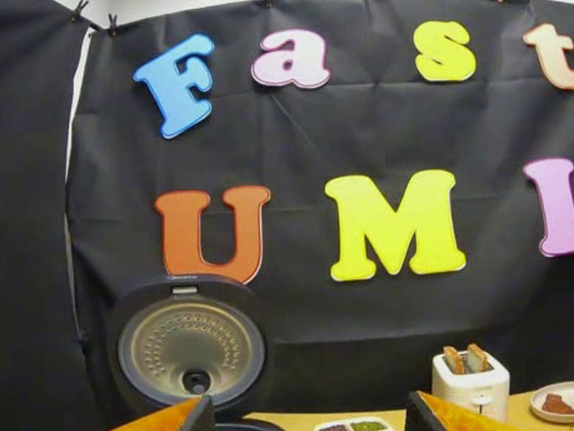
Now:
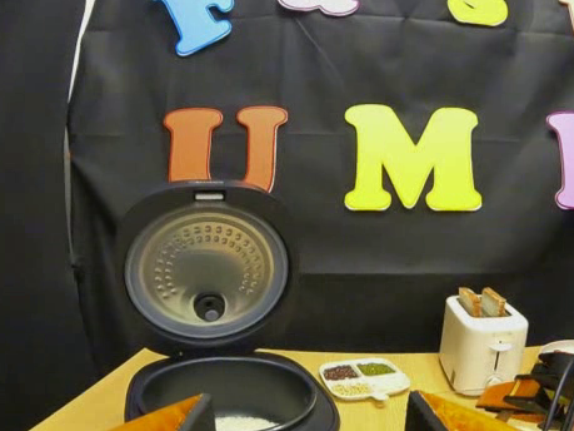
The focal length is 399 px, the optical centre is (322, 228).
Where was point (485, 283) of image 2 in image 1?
[472, 339]
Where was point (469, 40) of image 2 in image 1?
[440, 98]
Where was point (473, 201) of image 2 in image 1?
[457, 260]
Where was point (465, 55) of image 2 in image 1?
[438, 114]
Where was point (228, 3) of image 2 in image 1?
[206, 81]
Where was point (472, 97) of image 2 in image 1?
[447, 156]
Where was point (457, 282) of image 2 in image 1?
[444, 341]
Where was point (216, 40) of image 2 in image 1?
[199, 121]
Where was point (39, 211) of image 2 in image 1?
[44, 288]
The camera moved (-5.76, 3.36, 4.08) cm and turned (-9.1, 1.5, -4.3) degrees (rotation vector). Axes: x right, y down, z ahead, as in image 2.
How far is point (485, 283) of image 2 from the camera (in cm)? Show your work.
Match in image 1: (472, 339)
Lens distortion: too large to triangulate
Depth ≈ 89.0 cm
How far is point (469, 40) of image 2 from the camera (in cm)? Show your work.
Match in image 1: (440, 98)
Lens distortion: too large to triangulate
Depth ≈ 86.3 cm
